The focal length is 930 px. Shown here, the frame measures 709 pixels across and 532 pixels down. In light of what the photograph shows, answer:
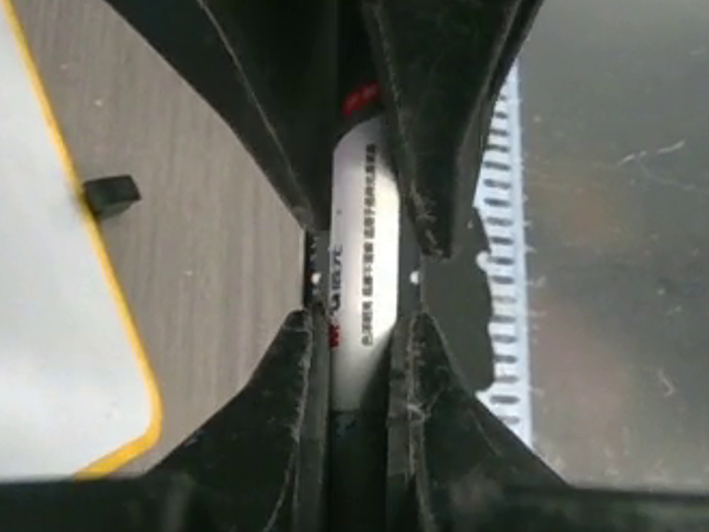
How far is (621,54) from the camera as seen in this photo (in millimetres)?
591

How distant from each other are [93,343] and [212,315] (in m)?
0.08

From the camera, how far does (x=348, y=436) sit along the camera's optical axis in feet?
0.31

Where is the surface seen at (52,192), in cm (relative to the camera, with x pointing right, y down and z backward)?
(-12.9, -3.2, -39.9)

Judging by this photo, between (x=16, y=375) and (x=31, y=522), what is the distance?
1.020 ft

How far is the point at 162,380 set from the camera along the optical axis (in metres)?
0.44

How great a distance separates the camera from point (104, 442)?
36.1 centimetres

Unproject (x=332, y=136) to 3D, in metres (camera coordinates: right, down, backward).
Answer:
(-0.003, -0.020, -0.143)

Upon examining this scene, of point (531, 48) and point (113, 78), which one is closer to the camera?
point (113, 78)

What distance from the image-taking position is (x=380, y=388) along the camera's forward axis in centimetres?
11.2

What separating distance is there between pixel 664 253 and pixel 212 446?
0.52 metres

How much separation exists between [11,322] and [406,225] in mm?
230

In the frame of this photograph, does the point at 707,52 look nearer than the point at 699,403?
No

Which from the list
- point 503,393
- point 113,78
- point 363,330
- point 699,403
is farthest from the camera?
point 699,403

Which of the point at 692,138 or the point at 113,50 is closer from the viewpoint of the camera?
the point at 113,50

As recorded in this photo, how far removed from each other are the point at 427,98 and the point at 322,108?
0.02 meters

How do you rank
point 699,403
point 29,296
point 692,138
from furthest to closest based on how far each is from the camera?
1. point 692,138
2. point 699,403
3. point 29,296

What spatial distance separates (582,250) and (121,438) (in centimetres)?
29.6

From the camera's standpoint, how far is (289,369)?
0.11m

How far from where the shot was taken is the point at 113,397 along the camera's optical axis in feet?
1.24

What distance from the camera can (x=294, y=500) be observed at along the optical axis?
7.5 cm

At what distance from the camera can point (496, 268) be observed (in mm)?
521

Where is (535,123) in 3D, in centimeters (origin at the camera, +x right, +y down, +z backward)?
(10.8, -8.5, -55.0)
